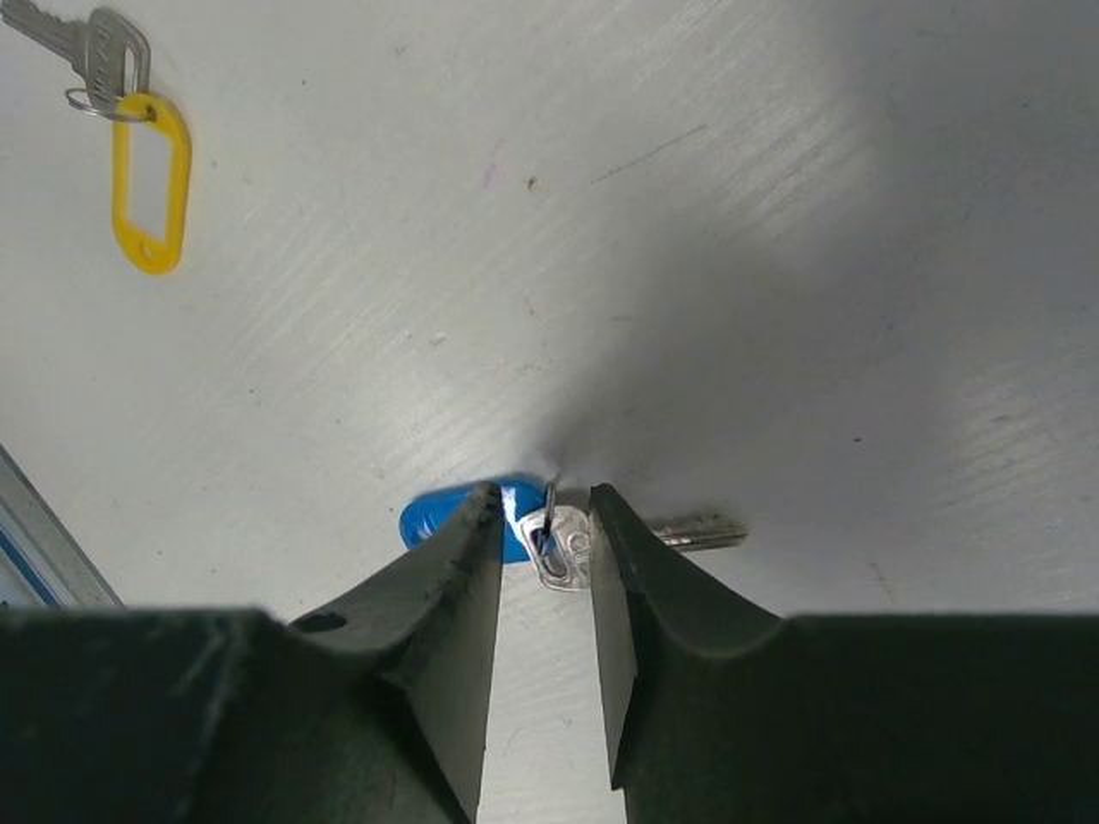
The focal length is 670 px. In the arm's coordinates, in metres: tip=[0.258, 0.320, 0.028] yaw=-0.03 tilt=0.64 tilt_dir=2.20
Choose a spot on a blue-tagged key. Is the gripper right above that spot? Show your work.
Blue-tagged key: pixel (521, 493)
Where the gripper would land: (562, 478)
Gap right in the image: about -0.010 m
Gap up in the image: about -0.005 m
Image right, in the arm's axes = (cos(yaw), sin(yaw)) = (cos(-0.03), sin(-0.03)) = (1.000, -0.030)
Image up, in the arm's axes = (-sin(yaw), cos(yaw)) = (0.030, 1.000)
Move = gap right * image right + gap up * image up = -0.010 * (1.000, -0.030) + (-0.005) * (0.030, 1.000) = (-0.010, -0.005) m
Target = tip + move = (0.258, 0.320) + (-0.010, -0.005) = (0.248, 0.315) m
Distance to move = sqrt((-0.010)^2 + (-0.005)^2) = 0.011 m
Lined up (within 0.02 m)? 0.011 < 0.02, so yes
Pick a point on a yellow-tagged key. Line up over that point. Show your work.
Yellow-tagged key: pixel (155, 146)
Where the gripper would land: (562, 478)
Gap right in the image: about -0.114 m
Gap up in the image: about 0.073 m
Image right, in the arm's axes = (cos(yaw), sin(yaw)) = (cos(-0.03), sin(-0.03)) = (1.000, -0.030)
Image up, in the arm's axes = (-sin(yaw), cos(yaw)) = (0.030, 1.000)
Move = gap right * image right + gap up * image up = -0.114 * (1.000, -0.030) + 0.073 * (0.030, 1.000) = (-0.112, 0.076) m
Target = tip + move = (0.258, 0.320) + (-0.112, 0.076) = (0.146, 0.396) m
Distance to move = sqrt((-0.112)^2 + 0.076^2) = 0.135 m
Lined up before moving (within 0.02 m)? 0.135 >= 0.02, so no
